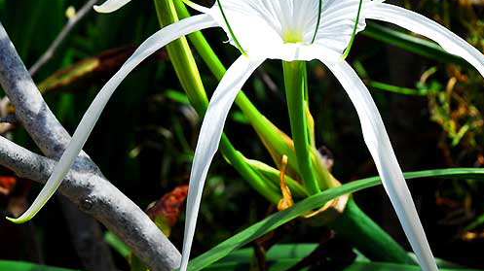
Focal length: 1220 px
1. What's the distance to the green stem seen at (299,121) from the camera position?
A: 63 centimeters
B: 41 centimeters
B
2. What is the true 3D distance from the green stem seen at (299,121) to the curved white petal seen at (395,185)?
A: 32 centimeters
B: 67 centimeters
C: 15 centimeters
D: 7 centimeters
D
